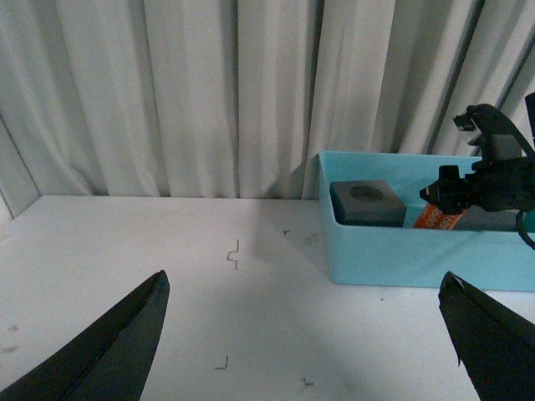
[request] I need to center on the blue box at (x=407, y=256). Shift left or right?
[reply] right
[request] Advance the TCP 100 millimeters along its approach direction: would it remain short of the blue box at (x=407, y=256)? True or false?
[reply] true
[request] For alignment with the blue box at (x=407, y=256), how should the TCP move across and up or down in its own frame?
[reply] 169 millimeters right, then 198 millimeters down
